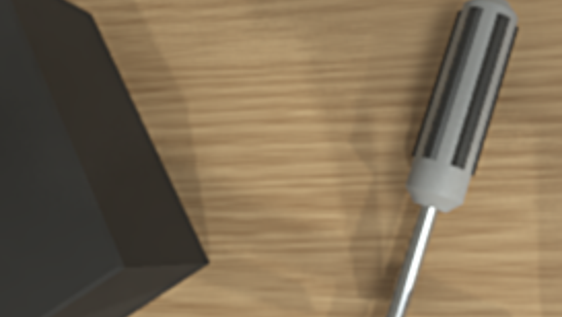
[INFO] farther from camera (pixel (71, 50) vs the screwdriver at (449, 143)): Pixel (71, 50).
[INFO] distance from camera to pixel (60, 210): 13.6 centimeters.
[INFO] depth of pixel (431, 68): 14.6 centimeters.
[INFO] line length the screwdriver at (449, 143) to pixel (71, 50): 9.8 centimeters.
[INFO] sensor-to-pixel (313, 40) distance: 15.9 centimeters.
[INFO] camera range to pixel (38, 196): 13.8 centimeters.
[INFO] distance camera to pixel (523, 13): 13.9 centimeters.
